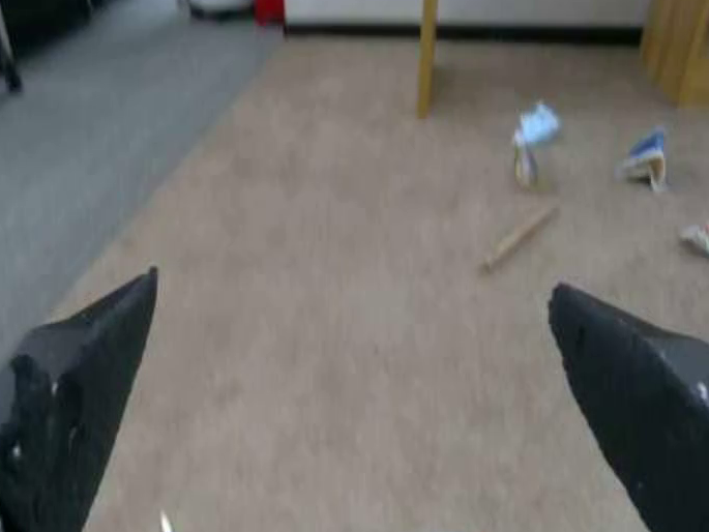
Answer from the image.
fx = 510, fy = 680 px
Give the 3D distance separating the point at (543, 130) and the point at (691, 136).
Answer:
36.1 cm
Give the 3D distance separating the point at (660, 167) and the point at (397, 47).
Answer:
99.6 cm
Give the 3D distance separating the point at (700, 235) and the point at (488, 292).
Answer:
39.1 cm
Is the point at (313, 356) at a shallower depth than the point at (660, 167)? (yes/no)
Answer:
yes
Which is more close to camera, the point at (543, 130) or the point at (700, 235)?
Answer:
the point at (700, 235)
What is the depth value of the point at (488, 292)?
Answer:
84.3 cm
